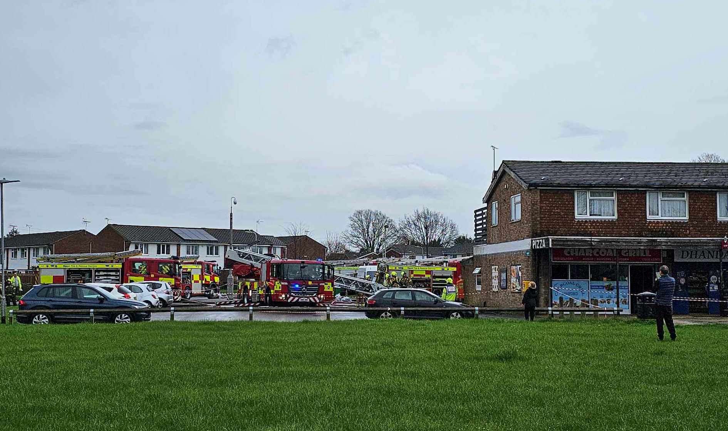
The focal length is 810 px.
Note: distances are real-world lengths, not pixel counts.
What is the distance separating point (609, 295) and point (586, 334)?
13.9m

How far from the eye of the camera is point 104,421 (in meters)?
8.68

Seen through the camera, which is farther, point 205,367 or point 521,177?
point 521,177

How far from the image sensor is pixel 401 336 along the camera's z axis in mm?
17875

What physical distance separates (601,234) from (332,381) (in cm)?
2330

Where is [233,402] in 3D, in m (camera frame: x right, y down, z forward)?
(-1.57, 2.26, 9.70)

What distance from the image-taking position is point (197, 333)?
62.8ft

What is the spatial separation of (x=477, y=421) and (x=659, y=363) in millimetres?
5836

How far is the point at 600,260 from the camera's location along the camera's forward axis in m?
32.0

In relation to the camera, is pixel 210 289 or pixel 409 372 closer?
pixel 409 372

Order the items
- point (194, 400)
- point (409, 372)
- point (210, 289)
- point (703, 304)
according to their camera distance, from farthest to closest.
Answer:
1. point (210, 289)
2. point (703, 304)
3. point (409, 372)
4. point (194, 400)

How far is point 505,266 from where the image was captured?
34.9 m

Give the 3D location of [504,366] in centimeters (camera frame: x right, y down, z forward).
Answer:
(224, 242, 1288)

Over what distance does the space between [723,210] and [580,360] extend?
72.1ft

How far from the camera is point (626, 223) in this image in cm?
3222

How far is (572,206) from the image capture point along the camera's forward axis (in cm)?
3219

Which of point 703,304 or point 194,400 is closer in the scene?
point 194,400

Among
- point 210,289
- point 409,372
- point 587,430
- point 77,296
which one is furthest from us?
point 210,289

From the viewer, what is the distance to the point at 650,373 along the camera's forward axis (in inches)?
480

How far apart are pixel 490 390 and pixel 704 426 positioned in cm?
290

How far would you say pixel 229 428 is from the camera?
27.3ft

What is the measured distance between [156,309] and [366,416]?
1621 centimetres

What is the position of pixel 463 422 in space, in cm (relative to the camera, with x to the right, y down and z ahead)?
(107, 223, 866)
